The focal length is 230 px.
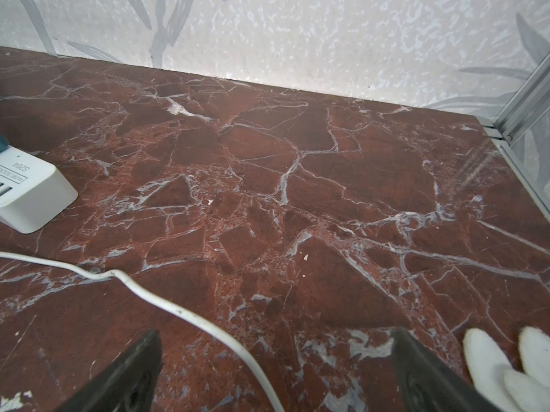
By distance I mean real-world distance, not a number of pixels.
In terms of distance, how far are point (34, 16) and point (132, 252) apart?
1.616 feet

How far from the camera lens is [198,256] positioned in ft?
0.62

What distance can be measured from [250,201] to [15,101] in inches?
13.54

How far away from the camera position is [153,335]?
89 mm

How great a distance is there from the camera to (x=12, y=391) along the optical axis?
0.13 metres

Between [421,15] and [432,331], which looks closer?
[432,331]

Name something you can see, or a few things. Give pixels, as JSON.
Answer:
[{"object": "white cable", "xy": [165, 303]}]

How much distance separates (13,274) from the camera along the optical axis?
170 millimetres

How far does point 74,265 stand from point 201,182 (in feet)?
0.39

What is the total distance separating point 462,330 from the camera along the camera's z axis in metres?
0.17

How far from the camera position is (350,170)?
10.48 inches

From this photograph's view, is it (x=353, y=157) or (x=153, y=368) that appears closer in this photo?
(x=153, y=368)

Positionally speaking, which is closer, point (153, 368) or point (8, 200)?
point (153, 368)

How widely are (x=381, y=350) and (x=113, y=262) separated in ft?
0.68

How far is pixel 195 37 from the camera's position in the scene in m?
0.38

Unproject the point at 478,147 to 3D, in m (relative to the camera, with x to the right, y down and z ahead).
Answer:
(0.273, -0.073, 0.311)

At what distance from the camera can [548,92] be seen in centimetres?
33.7

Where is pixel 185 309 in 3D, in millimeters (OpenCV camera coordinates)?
(-63, 68, 164)
